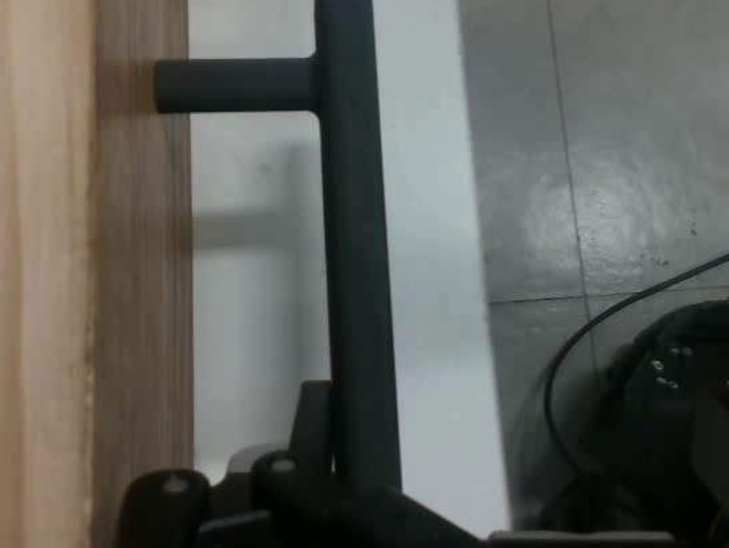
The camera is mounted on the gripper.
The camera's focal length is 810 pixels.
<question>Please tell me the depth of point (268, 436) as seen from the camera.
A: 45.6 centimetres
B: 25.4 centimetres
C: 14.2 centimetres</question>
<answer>B</answer>
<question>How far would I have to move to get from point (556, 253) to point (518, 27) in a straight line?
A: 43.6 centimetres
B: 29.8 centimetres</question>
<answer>B</answer>
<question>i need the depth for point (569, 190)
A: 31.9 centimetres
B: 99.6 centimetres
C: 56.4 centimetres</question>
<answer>B</answer>
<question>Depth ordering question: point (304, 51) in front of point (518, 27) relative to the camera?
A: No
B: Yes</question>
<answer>B</answer>
